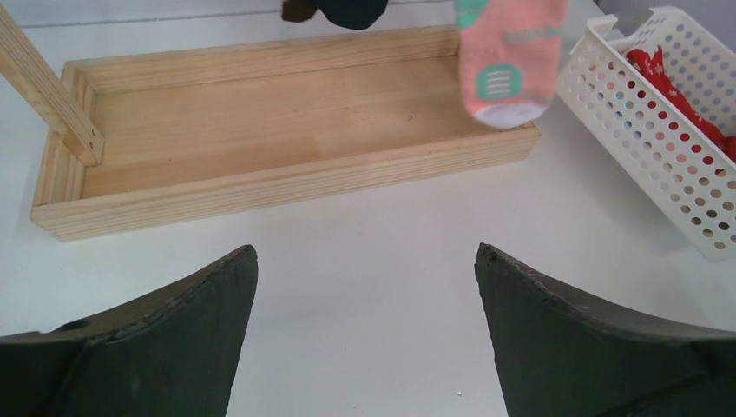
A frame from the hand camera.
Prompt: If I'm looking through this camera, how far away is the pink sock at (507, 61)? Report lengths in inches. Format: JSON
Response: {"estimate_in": 13.8}

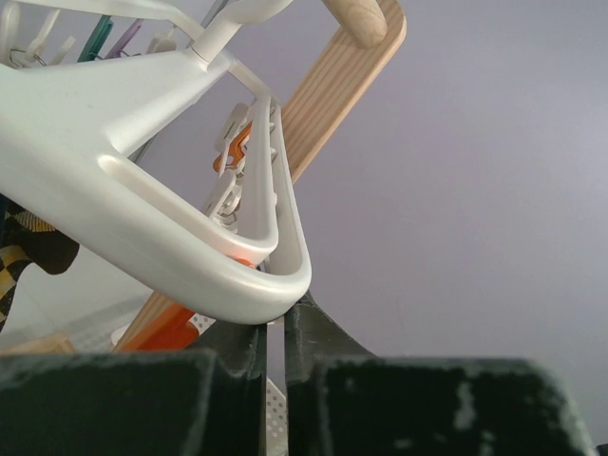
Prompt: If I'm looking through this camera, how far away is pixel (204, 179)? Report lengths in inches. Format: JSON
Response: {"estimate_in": 31.3}

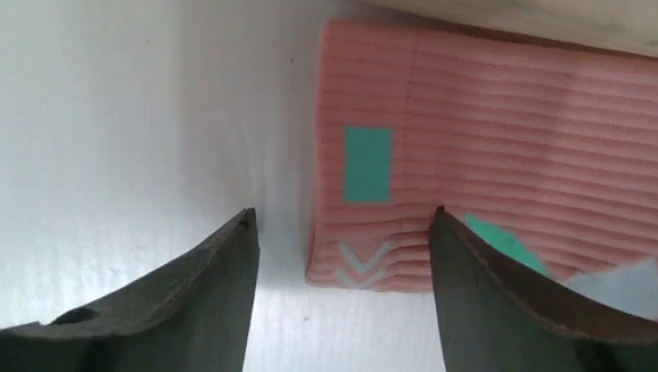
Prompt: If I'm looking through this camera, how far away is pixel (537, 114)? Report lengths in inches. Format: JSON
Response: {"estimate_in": 4.9}

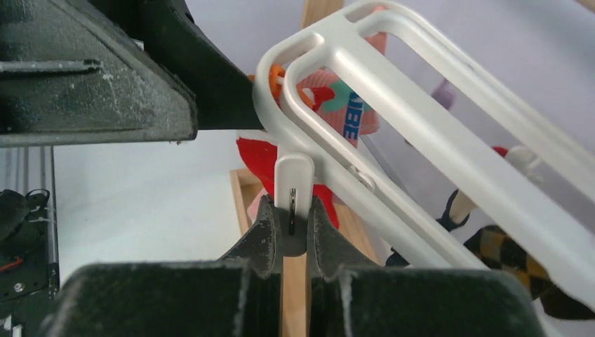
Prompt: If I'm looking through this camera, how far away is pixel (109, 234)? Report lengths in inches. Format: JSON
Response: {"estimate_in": 22.9}

